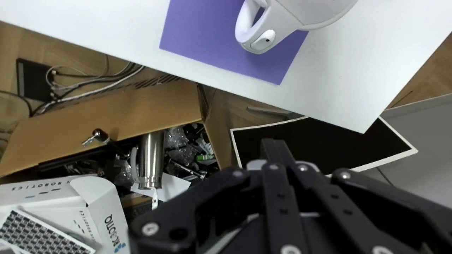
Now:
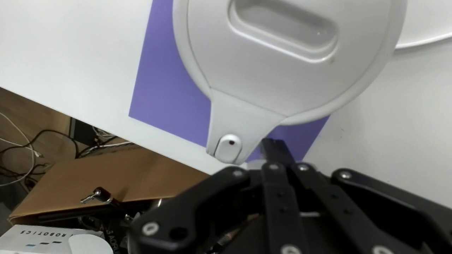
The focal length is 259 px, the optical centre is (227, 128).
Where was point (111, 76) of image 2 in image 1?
[144, 14]
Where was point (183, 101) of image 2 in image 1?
[205, 32]
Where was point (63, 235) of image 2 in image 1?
[59, 183]
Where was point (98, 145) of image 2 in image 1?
[55, 100]
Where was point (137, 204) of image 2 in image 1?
[128, 142]
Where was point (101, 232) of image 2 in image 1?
[96, 174]
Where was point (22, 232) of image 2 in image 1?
[13, 189]
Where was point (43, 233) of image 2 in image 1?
[37, 186]
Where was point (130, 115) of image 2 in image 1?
[160, 46]
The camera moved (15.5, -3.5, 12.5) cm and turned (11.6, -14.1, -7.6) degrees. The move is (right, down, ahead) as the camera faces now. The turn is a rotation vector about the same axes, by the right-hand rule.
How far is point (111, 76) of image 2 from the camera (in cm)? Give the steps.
Match in image 1: (144, 14)
Lens distortion: small
With the camera's turn undone = (144, 14) rotated by (-11.6, 14.1, 7.6) degrees = (224, 71)
Shift in x = 224 - 111 = 113 px
Pixels from centre = 224 - 227 = -3 px
Depth = (focal length · move right - pixels from centre · move ahead) / shift = (259 · 15.5 - (-3) · 12.5) / 113 = (4014.5 - (-37.5)) / 113 = 4052 / 113 = 35.9 cm
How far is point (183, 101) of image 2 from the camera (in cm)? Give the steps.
Match in image 1: (205, 32)
Lens distortion: small
With the camera's turn undone = (205, 32) rotated by (-11.6, 14.1, 7.6) degrees = (278, 90)
Shift in x = 278 - 183 = 95 px
Pixels from centre = 278 - 227 = 51 px
Depth = (focal length · move right - pixels from centre · move ahead) / shift = (259 · 15.5 - 51 · 12.5) / 95 = (4014.5 - 637.5) / 95 = 3377 / 95 = 35.5 cm
